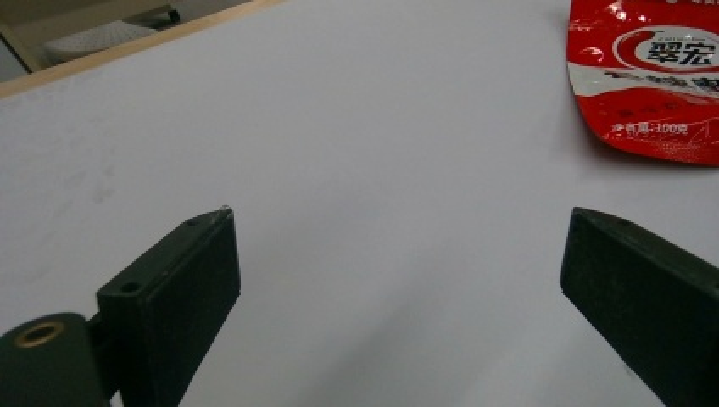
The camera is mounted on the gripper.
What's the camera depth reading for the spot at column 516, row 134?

24.0cm

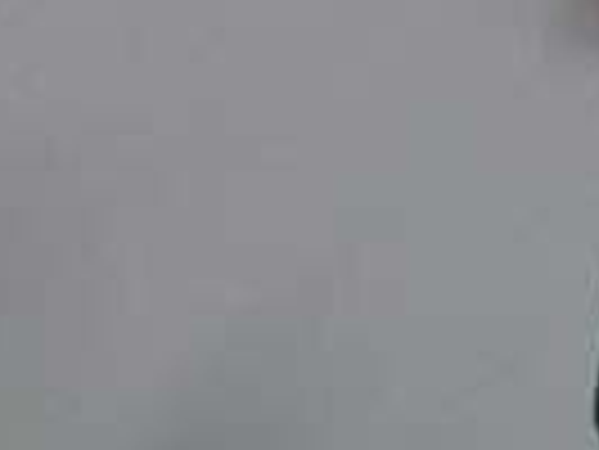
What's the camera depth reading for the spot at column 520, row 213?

20.9cm

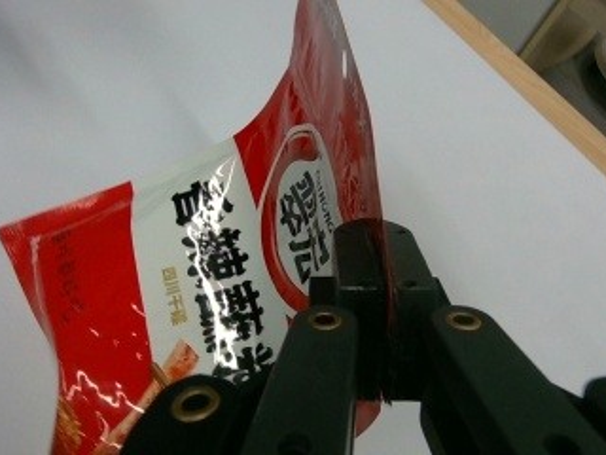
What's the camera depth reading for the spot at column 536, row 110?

36.5cm

